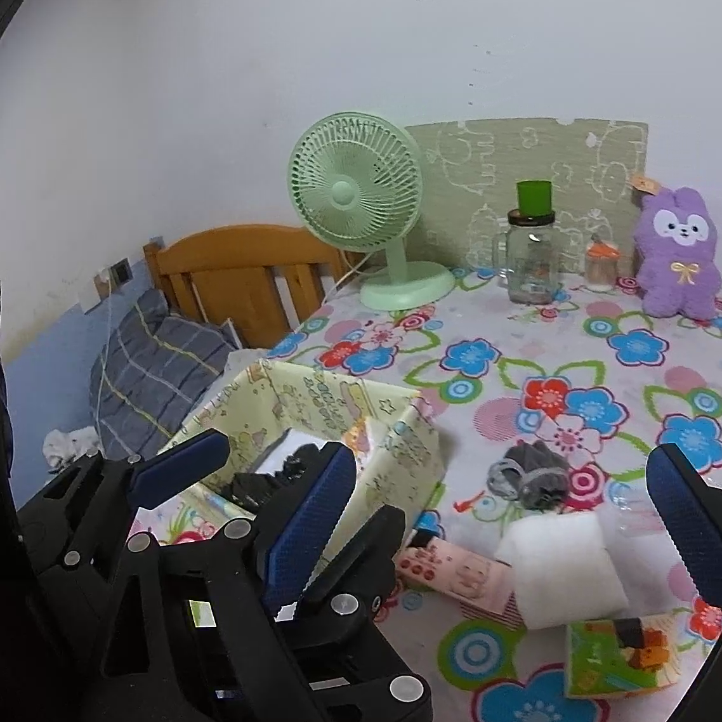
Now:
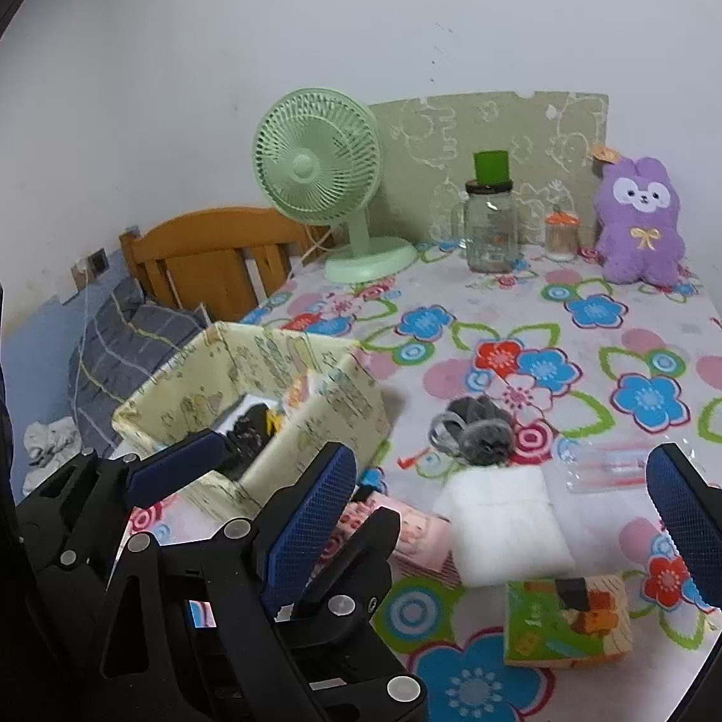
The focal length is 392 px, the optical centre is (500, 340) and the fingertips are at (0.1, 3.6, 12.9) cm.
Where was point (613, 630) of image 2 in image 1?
[665, 665]
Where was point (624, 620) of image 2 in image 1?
[674, 655]
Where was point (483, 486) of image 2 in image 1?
[542, 531]
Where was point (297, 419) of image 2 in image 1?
[366, 477]
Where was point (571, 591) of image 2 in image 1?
[627, 630]
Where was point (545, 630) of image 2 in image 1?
[605, 667]
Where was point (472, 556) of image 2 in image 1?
[533, 598]
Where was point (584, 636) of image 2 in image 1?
[639, 670]
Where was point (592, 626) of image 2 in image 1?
[646, 661]
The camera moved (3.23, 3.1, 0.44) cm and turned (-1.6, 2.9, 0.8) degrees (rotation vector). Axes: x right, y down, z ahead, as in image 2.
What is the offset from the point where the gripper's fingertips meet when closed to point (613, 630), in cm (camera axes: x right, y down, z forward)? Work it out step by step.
Same point in image 1: (665, 665)
Lens distortion: too large to triangulate
Depth by eye ≈ 16.7 cm
Right of the camera ≈ 6.3 cm
Down from the camera ≈ 16.2 cm
Offset = (right, down, depth) − fingertips = (6.3, 16.2, 16.7) − (0.1, 3.6, 12.9) = (6.2, 12.6, 3.8) cm
Is that point where the fingertips would close? no
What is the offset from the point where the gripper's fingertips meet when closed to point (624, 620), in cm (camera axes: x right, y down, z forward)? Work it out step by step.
Same point in image 1: (674, 655)
Lens distortion: too large to triangulate
Depth by eye ≈ 17.3 cm
Right of the camera ≈ 7.1 cm
Down from the camera ≈ 16.1 cm
Offset = (right, down, depth) − fingertips = (7.1, 16.1, 17.3) − (0.1, 3.6, 12.9) = (7.0, 12.5, 4.4) cm
Is that point where the fingertips would close? no
